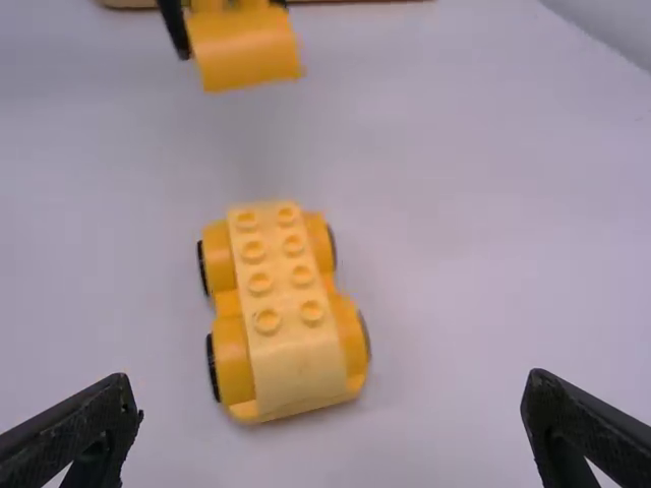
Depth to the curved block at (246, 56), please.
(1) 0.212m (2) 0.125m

2

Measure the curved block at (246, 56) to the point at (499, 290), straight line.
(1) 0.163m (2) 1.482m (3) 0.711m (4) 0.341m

1

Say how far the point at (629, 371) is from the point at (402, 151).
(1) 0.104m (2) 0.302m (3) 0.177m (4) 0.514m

3

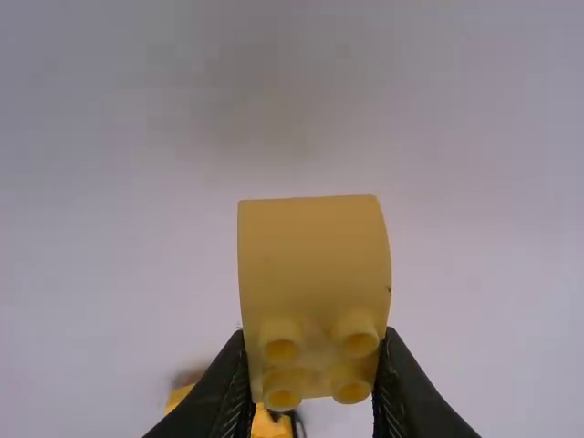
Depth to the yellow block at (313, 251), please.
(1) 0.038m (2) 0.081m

2

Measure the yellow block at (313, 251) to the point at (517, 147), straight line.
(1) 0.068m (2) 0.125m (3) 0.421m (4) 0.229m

2

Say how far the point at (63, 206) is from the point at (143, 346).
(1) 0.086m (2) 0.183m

1

